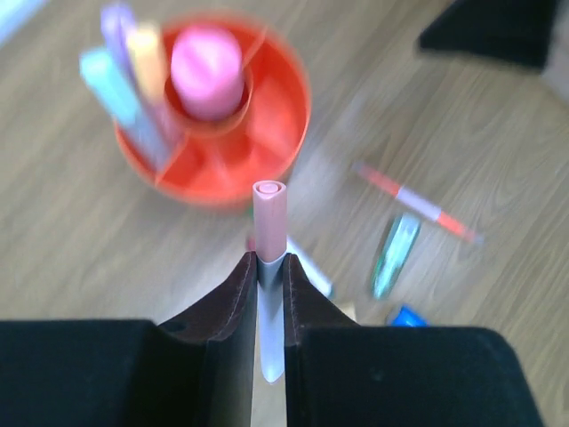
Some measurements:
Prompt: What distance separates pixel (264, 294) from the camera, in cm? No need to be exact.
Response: Approximately 15 cm

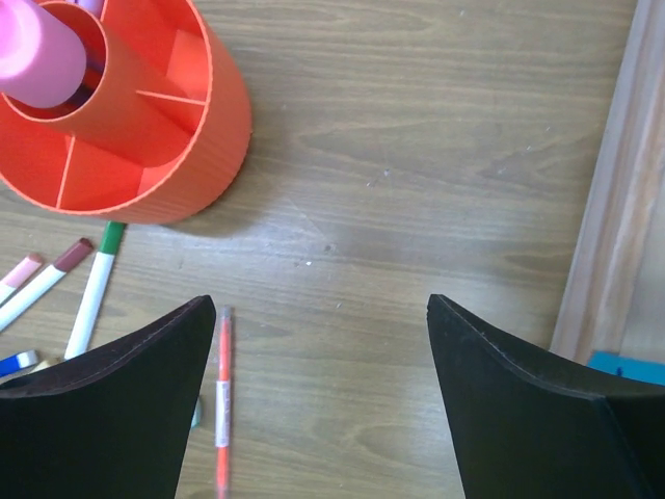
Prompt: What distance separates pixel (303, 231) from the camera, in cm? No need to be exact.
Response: Approximately 31 cm

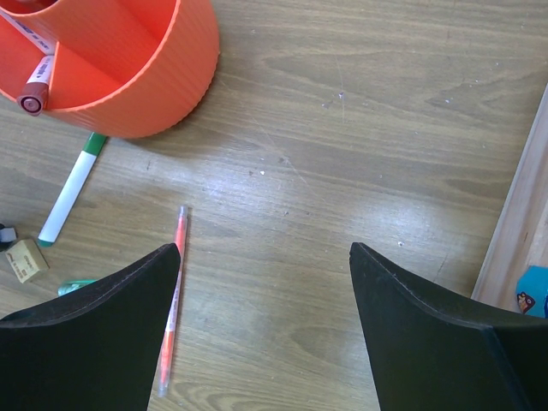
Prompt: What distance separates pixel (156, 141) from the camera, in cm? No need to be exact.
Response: Approximately 29 cm

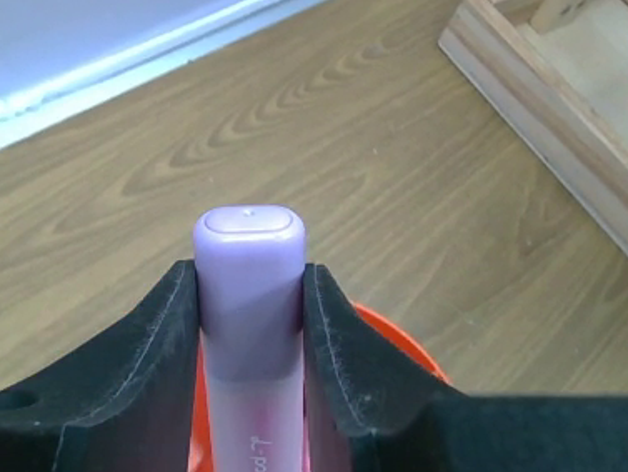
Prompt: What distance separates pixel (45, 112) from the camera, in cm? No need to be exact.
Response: Approximately 41 cm

